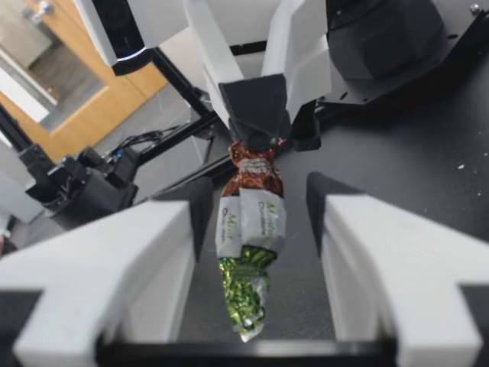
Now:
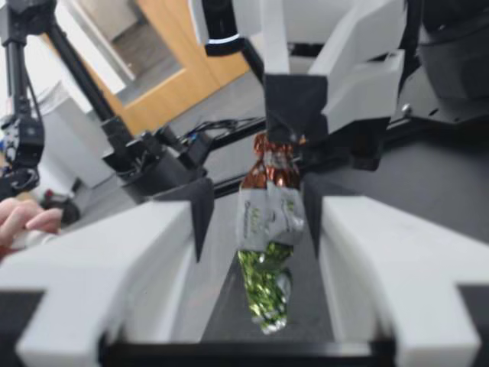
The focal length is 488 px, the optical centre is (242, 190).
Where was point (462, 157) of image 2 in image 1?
[375, 135]
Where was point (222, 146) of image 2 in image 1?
[150, 159]
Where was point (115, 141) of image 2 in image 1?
[36, 171]
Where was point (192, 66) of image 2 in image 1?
[114, 82]
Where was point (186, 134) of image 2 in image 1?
[110, 152]
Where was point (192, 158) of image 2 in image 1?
[121, 176]
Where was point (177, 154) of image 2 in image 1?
[104, 174]
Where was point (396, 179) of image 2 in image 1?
[318, 166]
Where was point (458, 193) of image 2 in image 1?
[375, 170]
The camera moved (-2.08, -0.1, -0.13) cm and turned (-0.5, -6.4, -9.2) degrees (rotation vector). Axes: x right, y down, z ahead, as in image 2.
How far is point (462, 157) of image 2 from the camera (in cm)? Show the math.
In image 1: (375, 135)
Lens distortion: small
Corrected for the turn = (375, 135) rotated by (0.5, 6.4, 9.2) degrees = (443, 156)
Disparity in x = 443 - 462 = -19 px
Pixels from centre = 443 - 242 = 201 px
Depth = (focal length * move right - pixels from centre * move ahead) / disparity = (488 * (-2.08) - 201 * (-0.13)) / (-19) = (-1015.04 - (-26.13)) / (-19) = -988.91 / (-19) = 52.0 cm
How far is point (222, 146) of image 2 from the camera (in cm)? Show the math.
In image 1: (150, 159)
Lens distortion: small
Corrected for the turn = (150, 159) rotated by (0.5, 6.4, 9.2) degrees = (212, 145)
Disparity in x = 212 - 222 = -10 px
Pixels from centre = 212 - 242 = -30 px
Depth = (focal length * move right - pixels from centre * move ahead) / disparity = (488 * (-2.08) - (-30) * (-0.13)) / (-10) = (-1015.04 - 3.9) / (-10) = -1018.94 / (-10) = 101.9 cm
